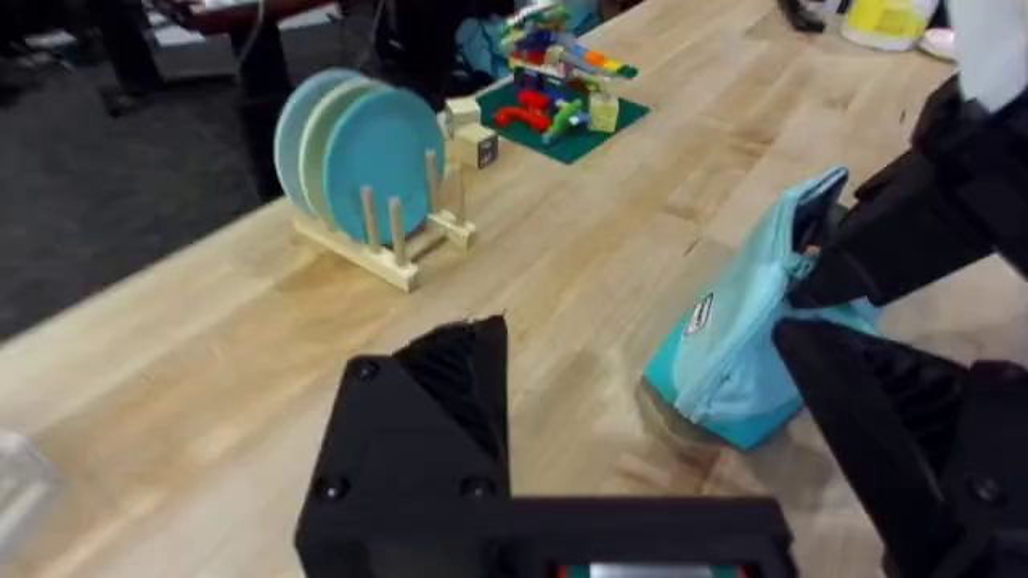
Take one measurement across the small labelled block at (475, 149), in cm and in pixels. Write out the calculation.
Actual size ≈ 4.2 cm
Edges: (475, 124), (475, 167)
Size in pixels = 167 - 124 = 43 px
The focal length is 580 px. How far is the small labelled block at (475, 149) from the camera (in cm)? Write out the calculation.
Distance from the camera = focal length × actual size / size in pixels = 580 × 4.2 / 43 = 56.7 cm
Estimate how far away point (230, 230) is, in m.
0.474
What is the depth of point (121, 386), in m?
0.355
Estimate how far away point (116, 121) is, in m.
2.314
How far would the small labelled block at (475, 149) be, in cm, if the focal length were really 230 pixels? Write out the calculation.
Distance from the camera = focal length × actual size / size in pixels = 230 × 4.2 / 43 = 22.5 cm
